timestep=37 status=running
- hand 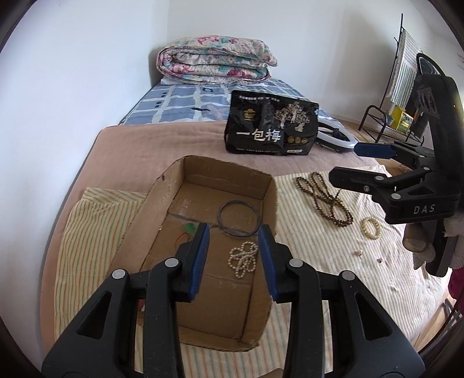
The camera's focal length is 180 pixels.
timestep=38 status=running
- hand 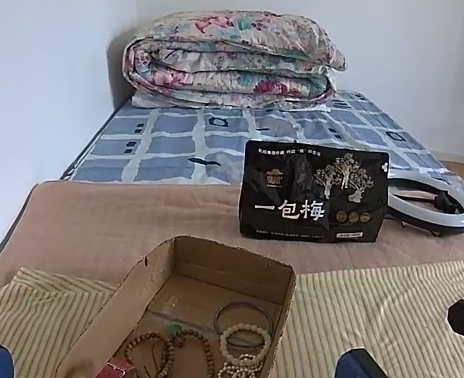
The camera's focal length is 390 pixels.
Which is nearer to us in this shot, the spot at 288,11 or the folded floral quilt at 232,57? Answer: For the spot at 288,11 versus the folded floral quilt at 232,57, closer to the camera is the folded floral quilt at 232,57.
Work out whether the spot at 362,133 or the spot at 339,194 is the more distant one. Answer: Of the spot at 362,133 and the spot at 339,194, the one with the larger depth is the spot at 362,133.
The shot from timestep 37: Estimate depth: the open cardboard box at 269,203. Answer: Seen from the camera, the open cardboard box at 269,203 lies at a depth of 273 millimetres.
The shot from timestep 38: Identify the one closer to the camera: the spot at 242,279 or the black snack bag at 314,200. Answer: The nearer to the camera, of the spot at 242,279 and the black snack bag at 314,200, is the spot at 242,279.
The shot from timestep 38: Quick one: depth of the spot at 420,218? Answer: In camera coordinates, the spot at 420,218 has a depth of 645 millimetres.
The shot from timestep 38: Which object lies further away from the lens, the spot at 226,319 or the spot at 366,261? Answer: Of the pair the spot at 226,319 and the spot at 366,261, the one farther out is the spot at 366,261.
